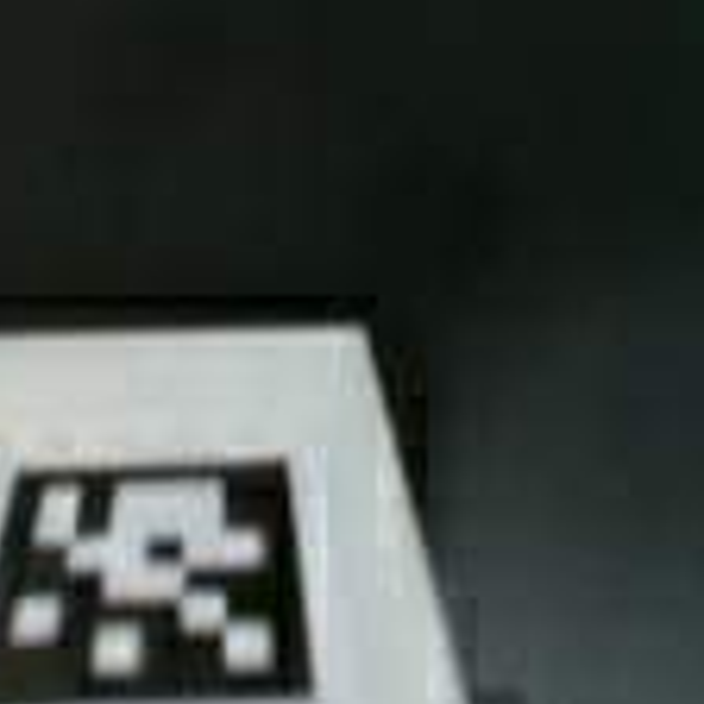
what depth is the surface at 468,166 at 10cm
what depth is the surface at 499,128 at 10cm
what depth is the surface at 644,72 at 10cm
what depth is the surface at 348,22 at 9cm
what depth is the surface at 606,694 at 11cm
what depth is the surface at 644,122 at 10cm
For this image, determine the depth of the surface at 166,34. 9cm
